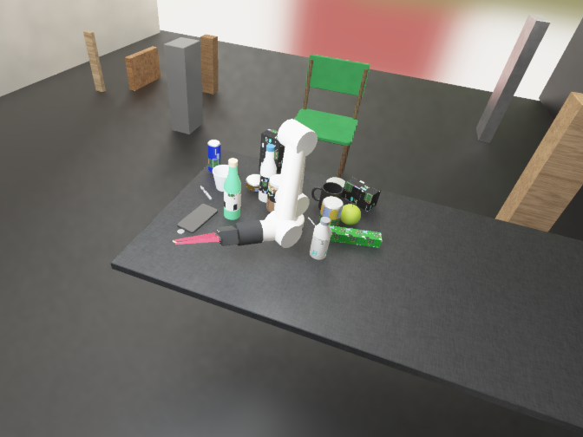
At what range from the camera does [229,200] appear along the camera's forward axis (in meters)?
1.29

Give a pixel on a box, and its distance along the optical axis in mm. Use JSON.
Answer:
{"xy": [356, 237], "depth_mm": 1298}

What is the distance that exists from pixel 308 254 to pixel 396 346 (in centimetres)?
39.5

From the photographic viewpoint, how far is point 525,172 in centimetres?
235.1

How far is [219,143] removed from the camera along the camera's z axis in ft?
4.92

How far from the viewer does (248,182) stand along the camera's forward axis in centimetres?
148.3

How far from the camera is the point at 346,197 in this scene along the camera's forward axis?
59.87 inches

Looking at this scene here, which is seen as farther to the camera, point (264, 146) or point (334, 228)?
point (264, 146)

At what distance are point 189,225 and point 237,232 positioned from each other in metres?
0.30

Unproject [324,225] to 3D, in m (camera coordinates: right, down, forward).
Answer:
(0.102, 0.023, 1.164)

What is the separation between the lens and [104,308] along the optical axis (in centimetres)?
179.3

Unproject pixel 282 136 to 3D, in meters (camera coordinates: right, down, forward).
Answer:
(-0.029, -0.248, 1.123)

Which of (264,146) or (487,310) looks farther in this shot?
(264,146)

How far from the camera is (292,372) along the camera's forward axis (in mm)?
1666

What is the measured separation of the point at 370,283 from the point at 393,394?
757 mm

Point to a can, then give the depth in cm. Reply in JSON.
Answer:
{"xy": [331, 210], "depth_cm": 129.1}

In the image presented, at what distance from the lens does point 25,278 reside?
6.125 feet

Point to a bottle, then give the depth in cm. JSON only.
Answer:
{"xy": [232, 192], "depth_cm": 126.7}

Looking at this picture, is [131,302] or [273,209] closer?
[273,209]

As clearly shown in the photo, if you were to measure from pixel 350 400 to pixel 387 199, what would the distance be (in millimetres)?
868
